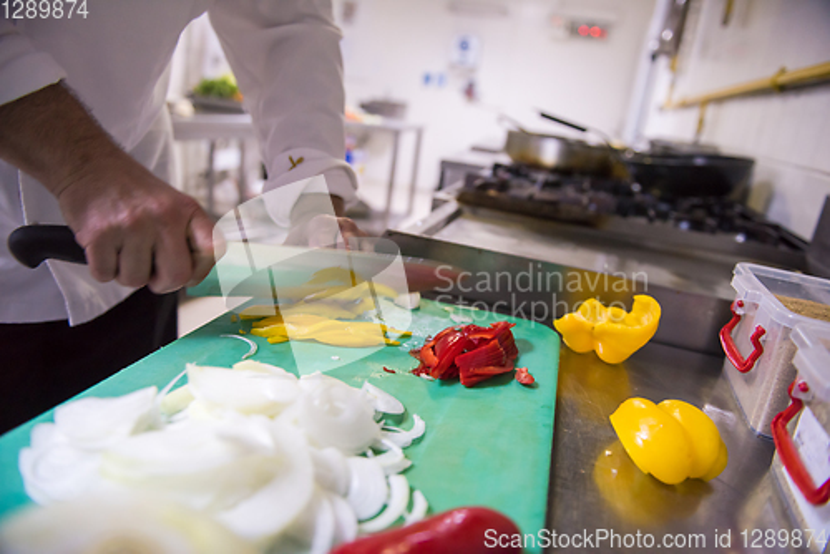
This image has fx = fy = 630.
How wide does the knife @ (248, 259) measure? around 4.2 cm
Along whichever side is longest, how long is the knife @ (248, 259)? around 38.3 cm
distance the frying pan @ (679, 170) and the knife @ (248, 259) around 75.1 cm
